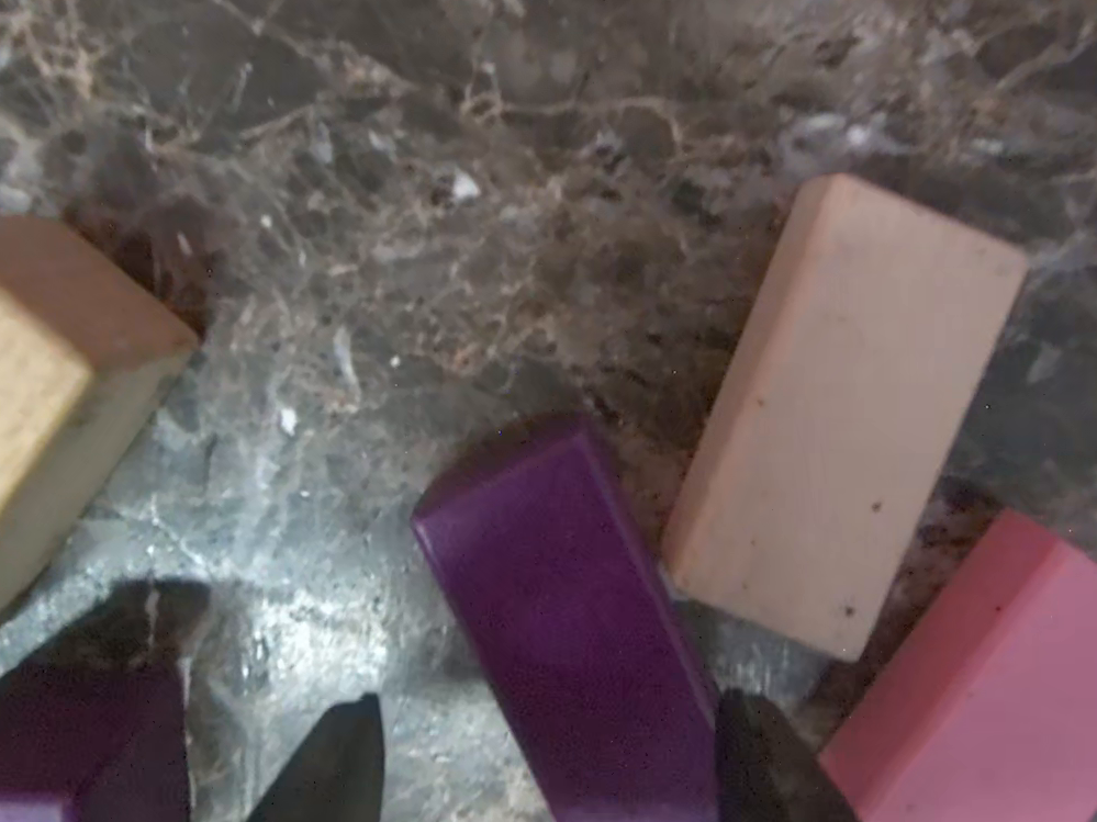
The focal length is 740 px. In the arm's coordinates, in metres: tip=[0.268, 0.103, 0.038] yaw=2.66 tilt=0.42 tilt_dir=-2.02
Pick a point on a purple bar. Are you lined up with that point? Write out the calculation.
Purple bar: pixel (567, 627)
Where the gripper would land: (543, 711)
Gap right in the picture ≈ 0.003 m
Gap up in the picture ≈ 0.012 m
Picture right, in the arm's axes = (cos(yaw), sin(yaw)) = (cos(2.66), sin(2.66)) = (-0.886, 0.463)
Picture up, in the arm's axes = (-sin(yaw), cos(yaw)) = (-0.463, -0.886)
Move = gap right × picture right + gap up × picture up = 0.003 × (-0.886, 0.463) + 0.012 × (-0.463, -0.886) = (-0.008, -0.009) m
Goal = tip + move = (0.268, 0.103) + (-0.008, -0.009) = (0.260, 0.094) m
Distance to move = √((-0.008)² + (-0.009)²) = 0.012 m
Lined up (within 0.02 m)? 0.012 < 0.02, so yes
